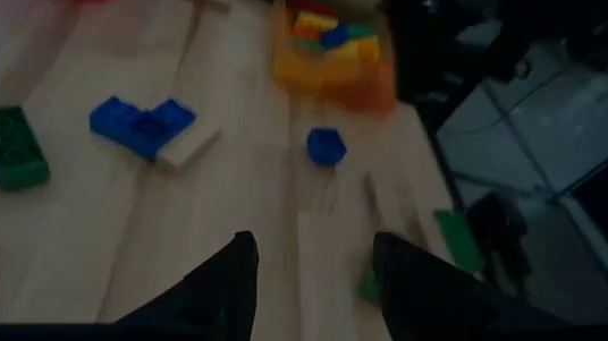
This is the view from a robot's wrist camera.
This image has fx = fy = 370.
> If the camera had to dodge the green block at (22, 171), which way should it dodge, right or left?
right
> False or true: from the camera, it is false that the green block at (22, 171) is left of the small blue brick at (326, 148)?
false
